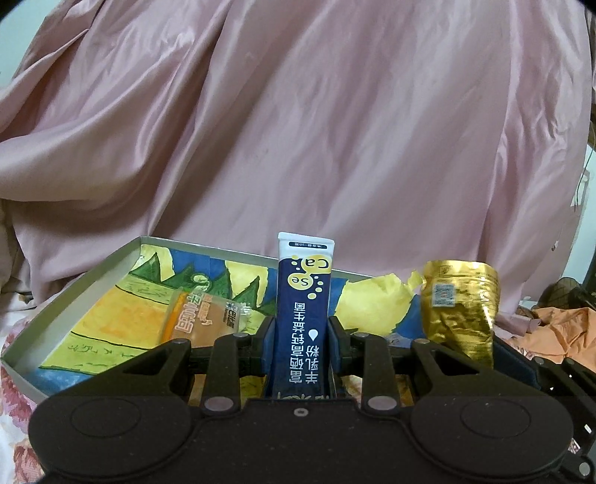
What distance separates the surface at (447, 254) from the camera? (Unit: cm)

Approximately 48.2 cm

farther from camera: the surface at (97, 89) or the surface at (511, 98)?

The surface at (511, 98)

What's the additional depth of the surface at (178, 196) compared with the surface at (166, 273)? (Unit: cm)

Approximately 6.5 cm

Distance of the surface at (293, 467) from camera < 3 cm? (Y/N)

N

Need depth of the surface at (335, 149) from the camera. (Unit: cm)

Approximately 38.3 cm

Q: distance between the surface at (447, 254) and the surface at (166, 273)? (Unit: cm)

Approximately 47.6 cm

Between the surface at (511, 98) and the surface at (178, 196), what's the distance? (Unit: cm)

Approximately 66.4 cm

